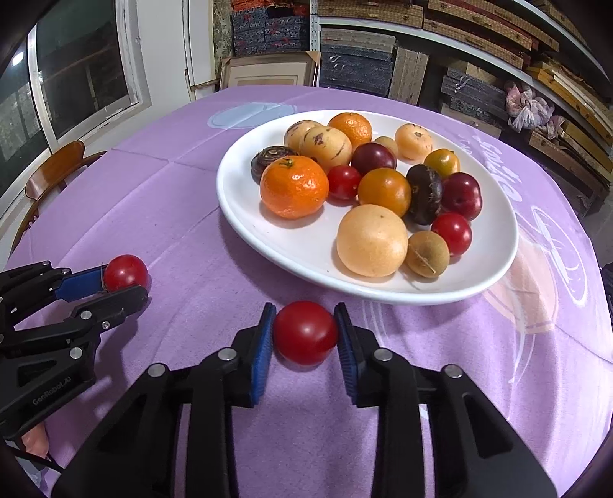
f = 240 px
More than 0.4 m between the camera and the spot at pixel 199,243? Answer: no
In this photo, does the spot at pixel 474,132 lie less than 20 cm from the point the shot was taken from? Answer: no
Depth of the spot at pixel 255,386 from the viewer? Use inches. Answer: 2.7 in
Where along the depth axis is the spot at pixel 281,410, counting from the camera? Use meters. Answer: 0.097 m
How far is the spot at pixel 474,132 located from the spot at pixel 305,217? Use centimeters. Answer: 50.8 cm
